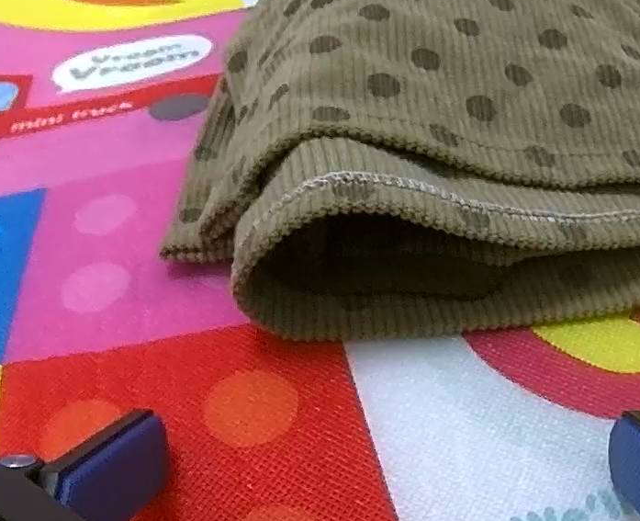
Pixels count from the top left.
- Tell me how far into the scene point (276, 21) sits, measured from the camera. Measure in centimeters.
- 25.3 cm
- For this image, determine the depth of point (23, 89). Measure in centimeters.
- 33.1 cm
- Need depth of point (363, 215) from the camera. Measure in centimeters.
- 19.1 cm
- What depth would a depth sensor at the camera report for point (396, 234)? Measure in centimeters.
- 19.1 cm
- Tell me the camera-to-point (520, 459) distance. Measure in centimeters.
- 14.8 cm
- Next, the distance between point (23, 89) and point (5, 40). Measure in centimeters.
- 7.1 cm
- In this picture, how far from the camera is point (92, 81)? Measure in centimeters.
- 33.9 cm
